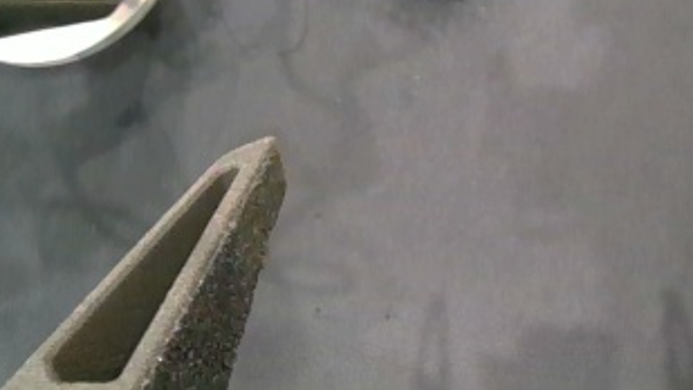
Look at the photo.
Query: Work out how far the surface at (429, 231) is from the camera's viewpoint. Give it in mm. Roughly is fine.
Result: Approx. 334 millimetres
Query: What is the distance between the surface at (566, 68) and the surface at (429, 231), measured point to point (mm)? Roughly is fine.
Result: Approx. 100 millimetres
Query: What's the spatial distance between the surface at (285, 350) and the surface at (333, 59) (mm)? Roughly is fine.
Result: Approx. 139 millimetres
